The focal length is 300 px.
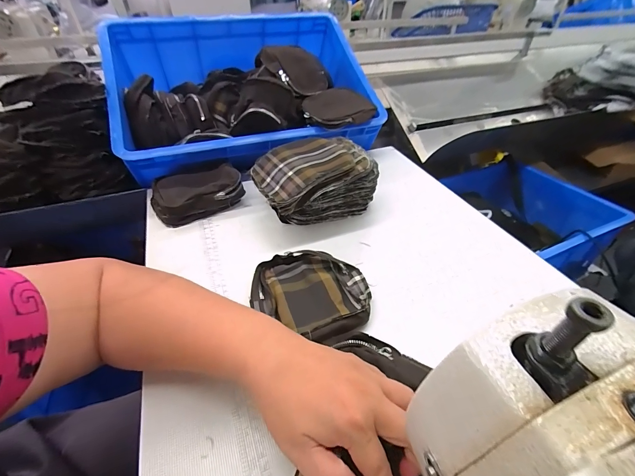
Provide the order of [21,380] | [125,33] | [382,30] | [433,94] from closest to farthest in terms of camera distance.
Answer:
[21,380] < [125,33] < [433,94] < [382,30]

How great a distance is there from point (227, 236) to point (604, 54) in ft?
4.205

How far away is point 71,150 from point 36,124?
0.055m

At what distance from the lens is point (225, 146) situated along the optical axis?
54.6 centimetres

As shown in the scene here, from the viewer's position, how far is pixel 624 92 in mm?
882

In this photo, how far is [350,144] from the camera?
1.643ft

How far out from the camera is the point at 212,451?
0.262m

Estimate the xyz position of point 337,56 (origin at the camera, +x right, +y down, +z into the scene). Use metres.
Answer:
(0.055, -0.484, 0.807)

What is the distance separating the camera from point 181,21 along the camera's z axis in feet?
2.197

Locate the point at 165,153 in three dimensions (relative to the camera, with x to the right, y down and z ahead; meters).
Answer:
(-0.263, -0.147, 0.525)

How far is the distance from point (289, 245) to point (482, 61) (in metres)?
1.210

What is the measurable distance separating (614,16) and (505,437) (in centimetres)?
277.5

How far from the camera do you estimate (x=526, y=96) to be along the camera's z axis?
42.22 inches

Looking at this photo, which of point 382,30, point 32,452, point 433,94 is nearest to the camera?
point 32,452

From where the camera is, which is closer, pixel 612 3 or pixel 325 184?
pixel 325 184

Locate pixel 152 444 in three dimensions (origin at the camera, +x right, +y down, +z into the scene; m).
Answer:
(-0.145, 0.182, 0.267)

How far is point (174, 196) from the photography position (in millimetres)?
501

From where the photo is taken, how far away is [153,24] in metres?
0.644

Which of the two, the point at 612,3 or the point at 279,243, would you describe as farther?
the point at 612,3

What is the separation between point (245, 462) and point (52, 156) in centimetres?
58.8

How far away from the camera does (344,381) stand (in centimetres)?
23.7

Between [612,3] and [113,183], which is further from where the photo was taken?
[612,3]

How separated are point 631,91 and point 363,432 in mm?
1221
